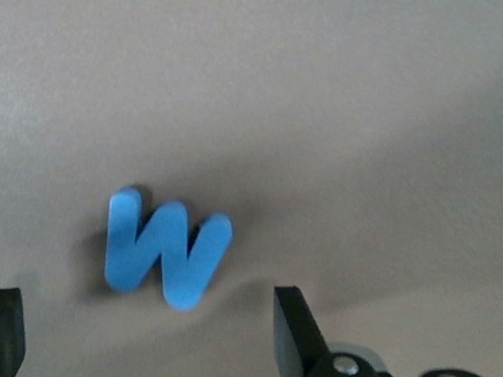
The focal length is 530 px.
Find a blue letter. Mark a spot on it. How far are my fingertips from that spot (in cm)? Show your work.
Where the fingertips would meet: pixel (148, 302), depth: about 16.4 cm
Blue letter: pixel (135, 250), depth: about 16.2 cm
Forward = object depth - fingertip depth = 16.2 - 16.4 = -0.2 cm
Right of the fingertips: about -0.4 cm
Down from the fingertips: about -1.7 cm
Total distance = sqrt(forward^2 + right^2 + down^2) = sqrt((-0.2)^2 + (-0.4)^2 + (-1.7)^2) = 1.8 cm
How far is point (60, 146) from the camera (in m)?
0.168
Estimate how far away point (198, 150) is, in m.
0.163
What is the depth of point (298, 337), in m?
0.122
